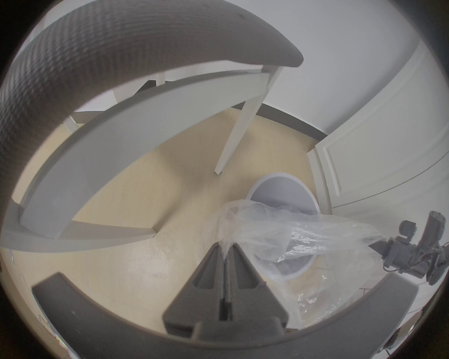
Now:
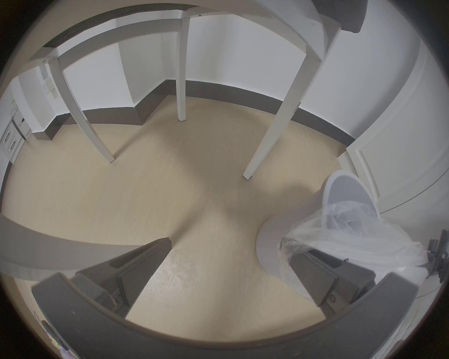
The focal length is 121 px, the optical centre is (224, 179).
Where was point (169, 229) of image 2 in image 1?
[155, 216]
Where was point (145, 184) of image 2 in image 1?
[133, 180]
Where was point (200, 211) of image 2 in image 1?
[178, 200]
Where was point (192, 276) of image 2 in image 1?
[174, 251]
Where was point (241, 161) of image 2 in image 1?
[213, 159]
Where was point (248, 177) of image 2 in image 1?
[218, 173]
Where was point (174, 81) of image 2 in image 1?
[154, 82]
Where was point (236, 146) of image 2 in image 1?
[209, 145]
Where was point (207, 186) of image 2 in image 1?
[184, 180]
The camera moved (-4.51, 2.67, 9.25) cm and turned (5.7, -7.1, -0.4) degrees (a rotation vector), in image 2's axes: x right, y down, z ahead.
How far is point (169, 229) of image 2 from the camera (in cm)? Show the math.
Same point in image 1: (155, 216)
Lens distortion: too large to triangulate
Estimated depth ≈ 28.7 cm
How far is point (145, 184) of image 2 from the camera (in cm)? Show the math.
Same point in image 1: (133, 180)
Lens distortion: too large to triangulate
Estimated depth ≈ 32.7 cm
